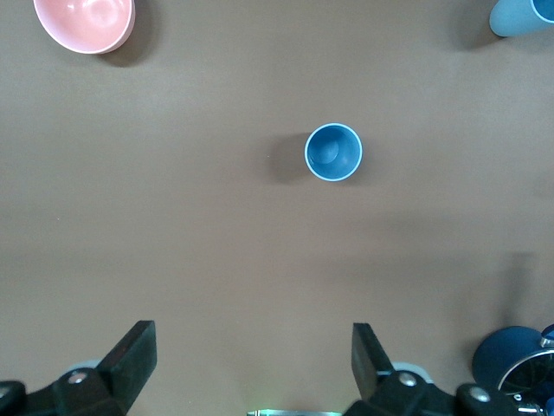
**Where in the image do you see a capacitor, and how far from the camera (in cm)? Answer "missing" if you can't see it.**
missing

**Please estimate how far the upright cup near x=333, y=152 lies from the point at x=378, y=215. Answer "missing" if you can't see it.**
Approximately 13.7 cm.

